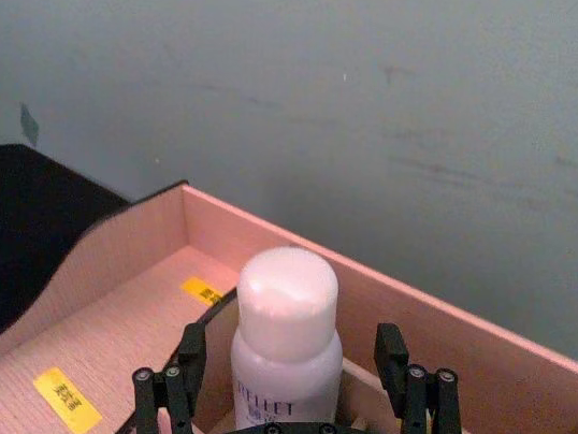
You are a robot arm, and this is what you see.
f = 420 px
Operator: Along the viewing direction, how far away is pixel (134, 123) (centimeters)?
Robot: 48.2 cm
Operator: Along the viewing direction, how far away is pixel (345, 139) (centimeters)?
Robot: 31.9 cm
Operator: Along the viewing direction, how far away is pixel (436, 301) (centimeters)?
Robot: 21.7 cm
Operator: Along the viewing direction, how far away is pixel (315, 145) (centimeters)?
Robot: 33.9 cm
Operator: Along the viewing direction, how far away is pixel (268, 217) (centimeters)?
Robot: 41.3 cm
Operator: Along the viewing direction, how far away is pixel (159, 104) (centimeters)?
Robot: 43.8 cm
